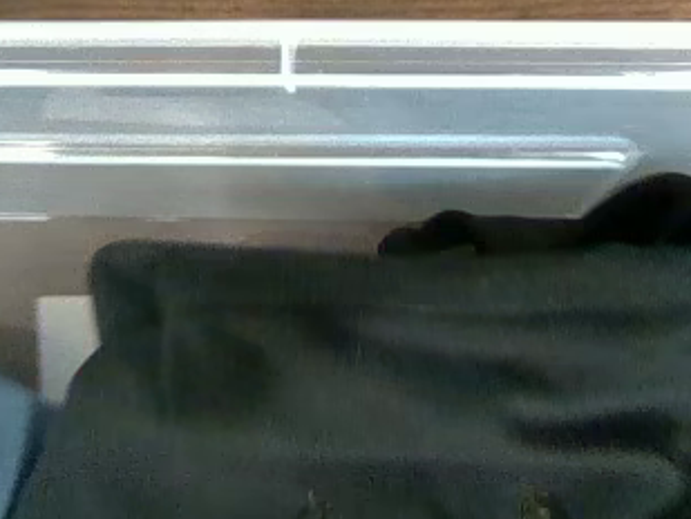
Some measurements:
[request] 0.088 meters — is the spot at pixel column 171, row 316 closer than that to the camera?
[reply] no
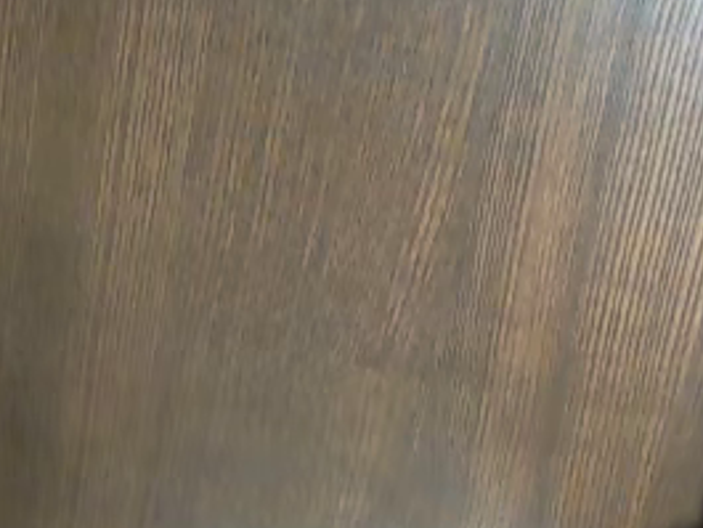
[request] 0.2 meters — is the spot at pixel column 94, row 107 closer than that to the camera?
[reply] no
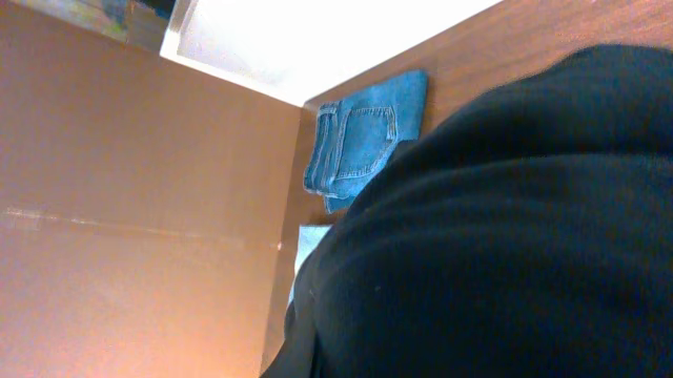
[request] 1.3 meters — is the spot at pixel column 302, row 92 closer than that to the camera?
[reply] yes
